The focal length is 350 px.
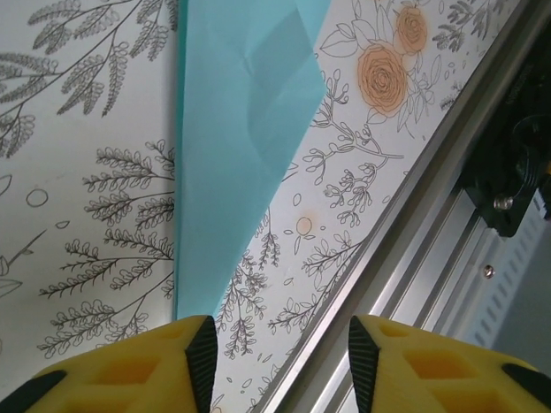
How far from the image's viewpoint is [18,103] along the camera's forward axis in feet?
0.37

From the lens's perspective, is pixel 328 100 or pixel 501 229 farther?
pixel 501 229

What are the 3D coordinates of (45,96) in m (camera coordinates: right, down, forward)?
(-0.078, -0.037, 0.116)

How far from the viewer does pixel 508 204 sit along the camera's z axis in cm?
23.8

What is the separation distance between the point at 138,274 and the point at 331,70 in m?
0.13

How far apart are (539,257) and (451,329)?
0.423 feet

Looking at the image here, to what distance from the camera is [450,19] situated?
0.731 feet

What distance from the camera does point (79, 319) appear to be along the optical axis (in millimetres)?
124

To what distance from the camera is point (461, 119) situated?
9.18 inches

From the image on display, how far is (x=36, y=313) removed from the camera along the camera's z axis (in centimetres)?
11.8

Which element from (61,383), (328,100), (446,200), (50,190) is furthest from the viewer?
(446,200)

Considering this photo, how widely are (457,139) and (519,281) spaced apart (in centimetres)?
13.8

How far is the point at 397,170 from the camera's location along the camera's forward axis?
0.667 feet

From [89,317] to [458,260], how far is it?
22.5 cm

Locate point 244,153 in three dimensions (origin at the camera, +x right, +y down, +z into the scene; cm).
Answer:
(-1.4, -2.4, 15.3)

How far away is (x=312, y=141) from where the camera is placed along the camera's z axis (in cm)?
17.2

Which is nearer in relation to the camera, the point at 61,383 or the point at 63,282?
the point at 61,383

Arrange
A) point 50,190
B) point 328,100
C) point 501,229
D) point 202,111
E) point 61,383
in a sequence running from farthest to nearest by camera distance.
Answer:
1. point 501,229
2. point 328,100
3. point 202,111
4. point 50,190
5. point 61,383

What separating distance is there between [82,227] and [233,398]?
99 millimetres

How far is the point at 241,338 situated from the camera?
0.16 m

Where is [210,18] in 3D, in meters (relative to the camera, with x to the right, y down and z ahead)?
(-0.027, -0.078, 0.142)

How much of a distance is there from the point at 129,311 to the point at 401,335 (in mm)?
102
